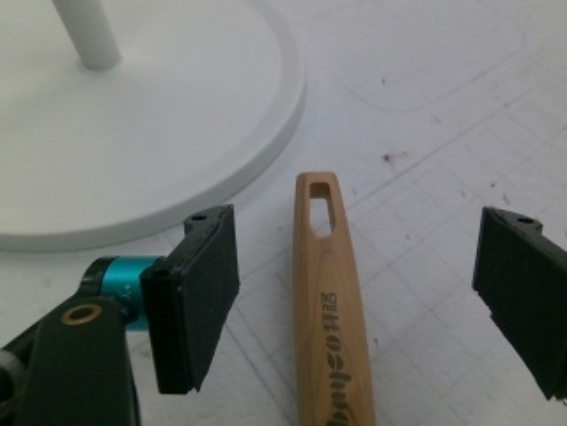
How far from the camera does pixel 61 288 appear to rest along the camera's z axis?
0.149m

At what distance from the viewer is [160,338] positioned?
0.073 m

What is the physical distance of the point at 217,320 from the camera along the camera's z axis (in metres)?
0.088

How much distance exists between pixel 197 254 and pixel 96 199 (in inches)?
3.80

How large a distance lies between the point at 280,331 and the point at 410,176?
0.093 metres

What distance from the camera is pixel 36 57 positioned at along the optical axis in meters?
0.204

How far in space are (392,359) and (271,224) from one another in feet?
0.232

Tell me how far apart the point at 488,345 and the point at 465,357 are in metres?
0.011

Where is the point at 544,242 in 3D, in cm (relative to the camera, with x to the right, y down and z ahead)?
(5.6, 0.6, 7.7)

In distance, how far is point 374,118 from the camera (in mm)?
199

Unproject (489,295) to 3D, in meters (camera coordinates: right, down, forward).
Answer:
(0.051, 0.021, 0.091)

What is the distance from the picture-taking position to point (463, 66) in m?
0.224

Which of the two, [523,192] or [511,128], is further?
[511,128]

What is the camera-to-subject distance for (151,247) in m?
0.159

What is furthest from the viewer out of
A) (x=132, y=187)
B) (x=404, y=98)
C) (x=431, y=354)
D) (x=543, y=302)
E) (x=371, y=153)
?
(x=404, y=98)

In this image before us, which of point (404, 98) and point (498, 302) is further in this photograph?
point (404, 98)

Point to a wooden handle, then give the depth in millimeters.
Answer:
(328, 311), 119 millimeters

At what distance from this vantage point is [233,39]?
217mm
